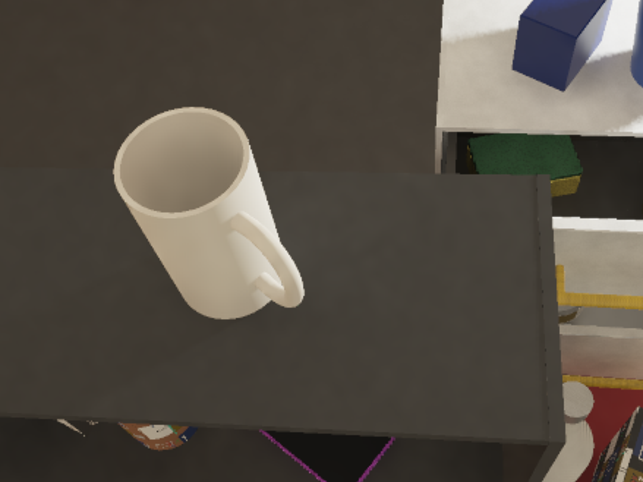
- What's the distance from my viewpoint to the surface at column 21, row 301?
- 46.4 centimeters
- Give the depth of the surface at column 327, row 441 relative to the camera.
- 62.8 centimeters
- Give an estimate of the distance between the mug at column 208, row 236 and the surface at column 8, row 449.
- 42.2 centimeters
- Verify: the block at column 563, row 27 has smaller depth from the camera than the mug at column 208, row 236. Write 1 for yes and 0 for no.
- 0
